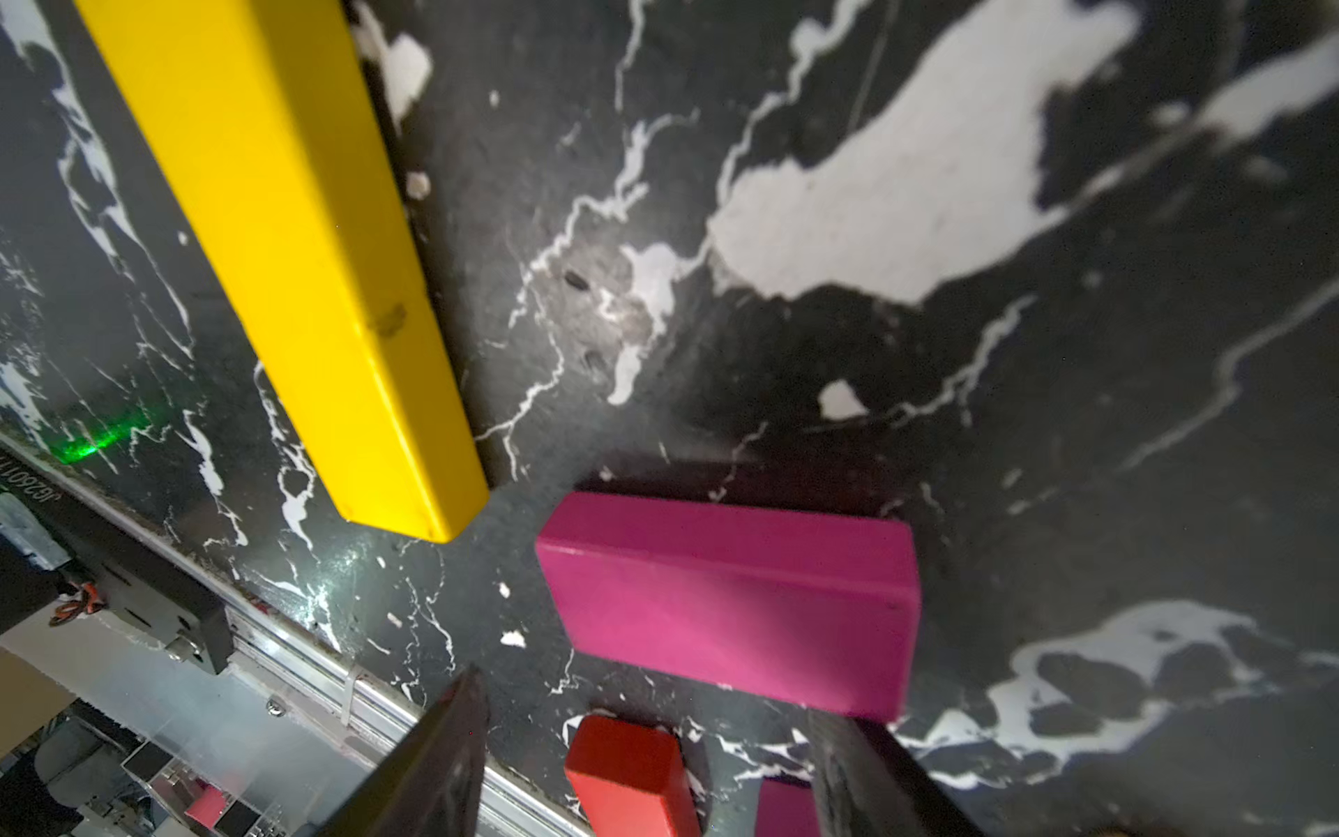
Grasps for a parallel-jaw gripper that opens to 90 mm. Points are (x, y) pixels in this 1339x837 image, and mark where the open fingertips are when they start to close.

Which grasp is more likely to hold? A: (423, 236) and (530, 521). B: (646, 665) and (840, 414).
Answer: B

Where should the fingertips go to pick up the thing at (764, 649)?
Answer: [[678, 386], [704, 688]]

